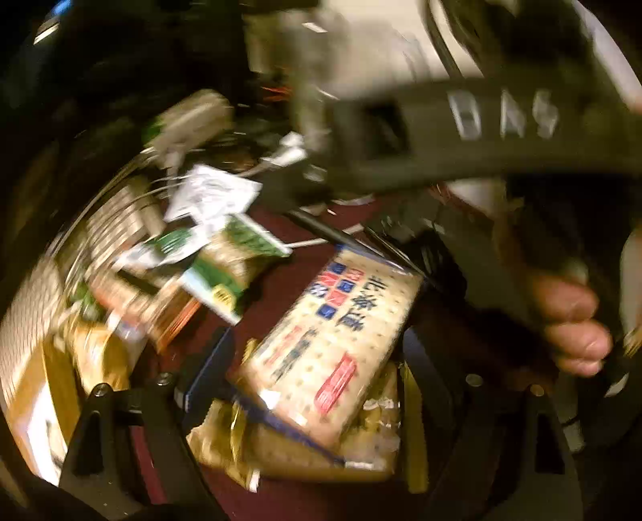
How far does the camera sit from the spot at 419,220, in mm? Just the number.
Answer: 176
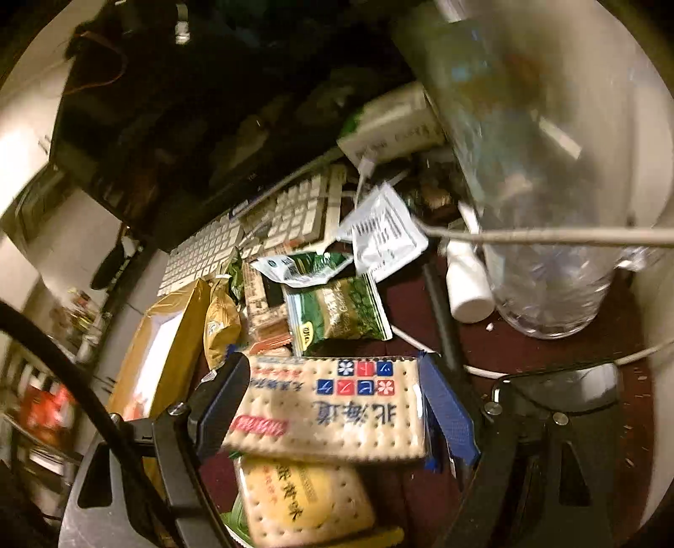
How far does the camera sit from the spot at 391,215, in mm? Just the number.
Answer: 190
